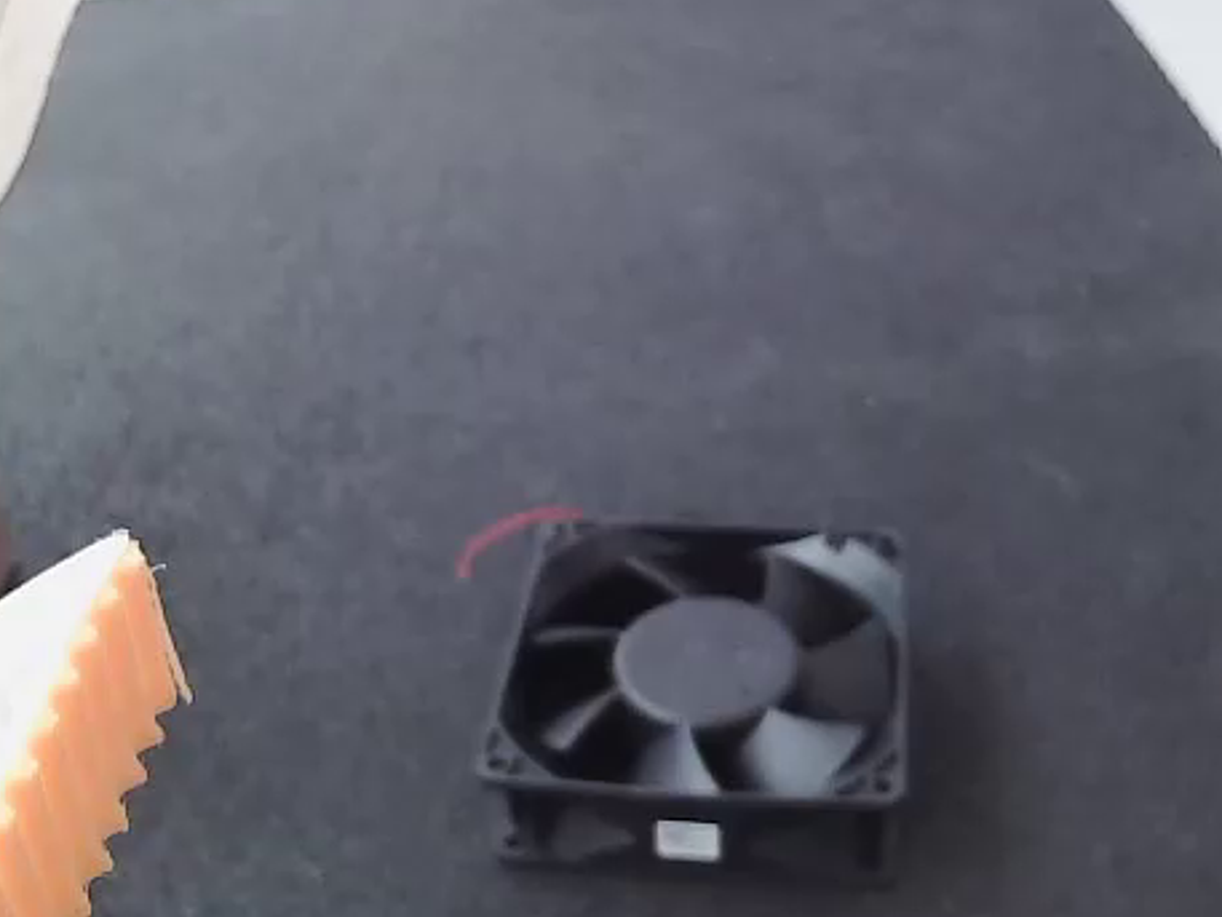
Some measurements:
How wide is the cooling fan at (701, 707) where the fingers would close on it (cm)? About 9.2 cm.
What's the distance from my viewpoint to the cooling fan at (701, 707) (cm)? 32.1 cm.
